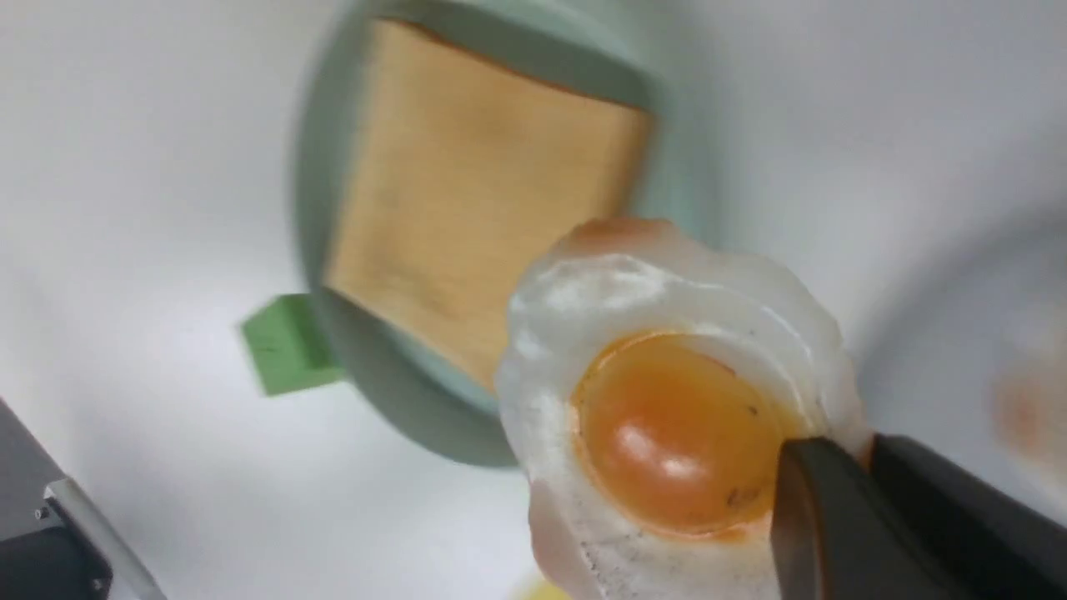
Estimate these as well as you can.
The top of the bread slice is 2.0cm above the table.
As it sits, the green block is 3.4cm tall.
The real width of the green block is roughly 3.3cm.
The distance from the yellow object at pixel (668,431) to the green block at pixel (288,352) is 23.8cm.
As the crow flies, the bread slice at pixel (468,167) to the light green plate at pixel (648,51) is 7.5cm.
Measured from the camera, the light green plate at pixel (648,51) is 24.8cm away.
